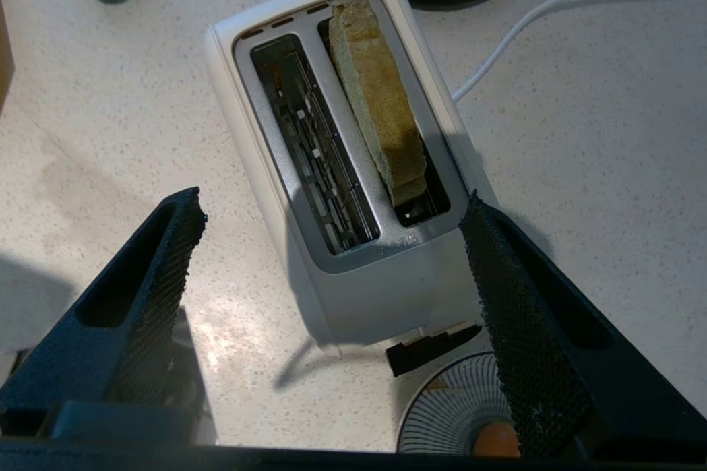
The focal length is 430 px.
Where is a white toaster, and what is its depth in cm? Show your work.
Pixel: (371, 254)
Opposite edges: (258, 205), (463, 126)
Size in the image = √((463 − 258)² + (205 − 126)²) = 220 px
Real size ≈ 12.4 cm
Depth = focal length × real size ÷ size in the image = 430 × 12.4 ÷ 220 = 24.2 cm
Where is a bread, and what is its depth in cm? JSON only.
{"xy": [362, 57], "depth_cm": 18.0}
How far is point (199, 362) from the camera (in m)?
0.393
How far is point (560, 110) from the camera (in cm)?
41.6
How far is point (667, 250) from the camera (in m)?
0.398
